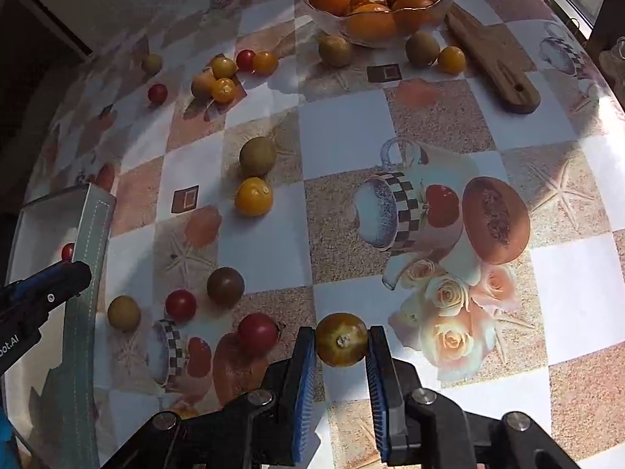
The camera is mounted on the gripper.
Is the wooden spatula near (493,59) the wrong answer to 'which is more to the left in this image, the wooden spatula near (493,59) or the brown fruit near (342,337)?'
yes
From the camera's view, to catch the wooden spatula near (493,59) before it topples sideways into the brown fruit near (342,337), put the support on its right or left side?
left
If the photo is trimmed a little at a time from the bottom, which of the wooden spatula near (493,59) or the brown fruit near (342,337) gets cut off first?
the brown fruit
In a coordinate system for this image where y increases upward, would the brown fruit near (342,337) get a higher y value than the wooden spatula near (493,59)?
no
